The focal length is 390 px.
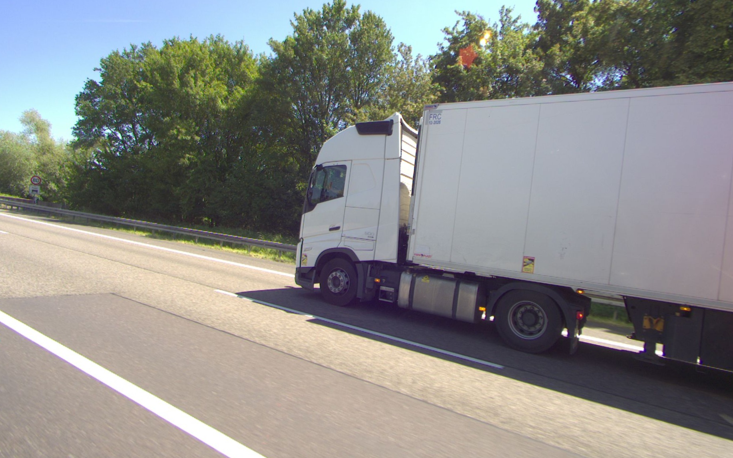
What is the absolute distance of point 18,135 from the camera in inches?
2055

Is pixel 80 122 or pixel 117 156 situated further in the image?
pixel 117 156

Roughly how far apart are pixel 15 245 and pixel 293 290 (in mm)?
8843

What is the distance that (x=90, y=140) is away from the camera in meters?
36.6

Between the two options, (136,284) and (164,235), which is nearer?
(136,284)

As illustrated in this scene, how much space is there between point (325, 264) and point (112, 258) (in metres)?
7.32

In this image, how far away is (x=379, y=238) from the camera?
781 centimetres

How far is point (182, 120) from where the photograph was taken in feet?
103

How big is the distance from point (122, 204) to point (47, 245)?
21.8 meters

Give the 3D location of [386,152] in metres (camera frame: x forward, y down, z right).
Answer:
(7.91, -1.47, 0.39)

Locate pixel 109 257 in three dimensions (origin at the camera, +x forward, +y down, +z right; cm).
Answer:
(1159, 82, -757)

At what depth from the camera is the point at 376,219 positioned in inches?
309

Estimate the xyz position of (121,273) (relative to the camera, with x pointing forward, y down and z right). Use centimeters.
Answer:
(920, 100, -573)

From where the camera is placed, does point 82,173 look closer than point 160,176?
No

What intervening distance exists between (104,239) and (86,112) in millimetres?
21525

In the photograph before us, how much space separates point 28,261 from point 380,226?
27.5ft

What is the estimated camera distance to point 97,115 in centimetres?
3292

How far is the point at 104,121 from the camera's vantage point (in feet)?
104

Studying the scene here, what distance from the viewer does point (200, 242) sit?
22.2 metres

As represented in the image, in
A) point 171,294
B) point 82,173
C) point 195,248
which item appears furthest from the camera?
point 82,173

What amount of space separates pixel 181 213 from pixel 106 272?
21.7 metres

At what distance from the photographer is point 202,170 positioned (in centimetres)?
2661

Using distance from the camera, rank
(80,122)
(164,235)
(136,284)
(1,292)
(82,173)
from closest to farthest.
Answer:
(1,292)
(136,284)
(164,235)
(80,122)
(82,173)
